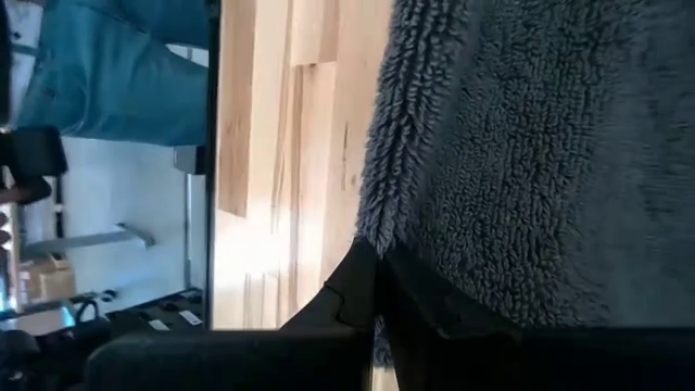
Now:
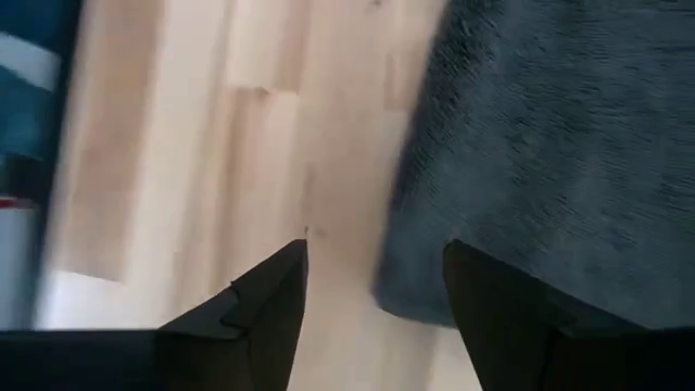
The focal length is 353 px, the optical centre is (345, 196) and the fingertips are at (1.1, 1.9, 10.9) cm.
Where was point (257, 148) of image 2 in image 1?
[311, 112]
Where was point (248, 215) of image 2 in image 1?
[308, 167]
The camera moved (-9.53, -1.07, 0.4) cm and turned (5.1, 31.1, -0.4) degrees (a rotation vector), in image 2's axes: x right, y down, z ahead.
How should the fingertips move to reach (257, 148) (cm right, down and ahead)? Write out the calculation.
Match in image 1: (311, 112)
Lens distortion: small
With the camera's turn undone = (311, 112) rotated by (-5.1, -31.1, 0.4) degrees = (87, 129)
Parallax in x = 87 − 257 = -170 px
Pixels from centre = 87 − 345 = -258 px
Depth = (focal length × move right − pixels from centre × move ahead) ÷ parallax = (353 × (-9.53) − (-258) × 0.4) ÷ (-170) = (-3364.09 − (-103.2)) ÷ (-170) = -3260.89 ÷ (-170) = 19.2 cm
Right of the camera = (x − centre x) × depth ÷ focal length = (257 − 345) × 19.2 ÷ 353 = -4.8 cm
Down from the camera = (y − centre y) × depth ÷ focal length = (148 − 196) × 19.2 ÷ 353 = -2.6 cm
Offset = (right, down, depth) − fingertips = (-4.8, -2.6, 19.2) − (1.1, 1.9, 10.9) = (-5.9, -4.5, 8.3) cm
Would the fingertips close on that exact spot? no
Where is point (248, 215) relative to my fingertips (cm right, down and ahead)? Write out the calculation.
Match in image 1: (308, 167)
Lens distortion: small
With the camera's turn undone = (308, 167) rotated by (-5.1, -31.1, 0.4) degrees = (79, 195)
Parallax in x = 79 − 248 = -169 px
Pixels from centre = 79 − 345 = -266 px
Depth = (focal length × move right − pixels from centre × move ahead) ÷ parallax = (353 × (-9.53) − (-266) × 0.4) ÷ (-169) = (-3364.09 − (-106.4)) ÷ (-169) = -3257.69 ÷ (-169) = 19.3 cm
Right of the camera = (x − centre x) × depth ÷ focal length = (248 − 345) × 19.3 ÷ 353 = -5.3 cm
Down from the camera = (y − centre y) × depth ÷ focal length = (215 − 196) × 19.3 ÷ 353 = 1.0 cm
Offset = (right, down, depth) − fingertips = (-5.3, 1.0, 19.3) − (1.1, 1.9, 10.9) = (-6.4, -0.9, 8.4) cm
Would the fingertips close on that exact spot? no
